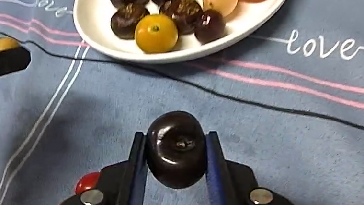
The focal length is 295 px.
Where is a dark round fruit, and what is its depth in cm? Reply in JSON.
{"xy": [175, 154], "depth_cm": 11.0}
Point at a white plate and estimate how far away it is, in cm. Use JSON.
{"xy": [277, 3], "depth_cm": 24.5}
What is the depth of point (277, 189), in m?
0.18
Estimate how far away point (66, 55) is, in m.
0.34
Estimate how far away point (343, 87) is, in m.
0.21
